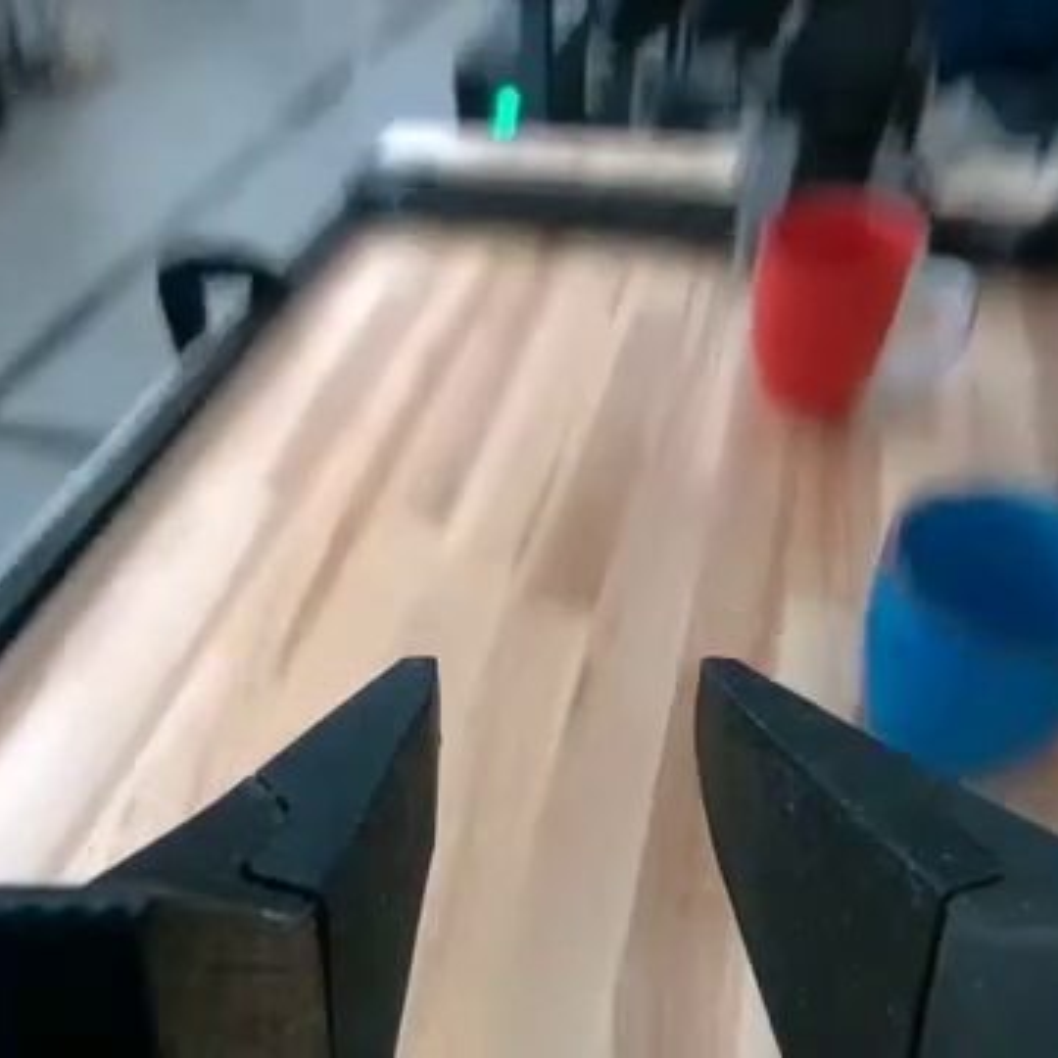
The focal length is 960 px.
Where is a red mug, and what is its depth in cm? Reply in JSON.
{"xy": [844, 239], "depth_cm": 51.7}
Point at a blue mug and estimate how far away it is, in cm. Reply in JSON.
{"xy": [1012, 577], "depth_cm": 37.4}
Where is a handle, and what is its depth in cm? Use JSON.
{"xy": [216, 263], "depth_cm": 66.0}
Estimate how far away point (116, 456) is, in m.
0.56
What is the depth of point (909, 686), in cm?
35.0
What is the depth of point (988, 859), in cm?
6.2
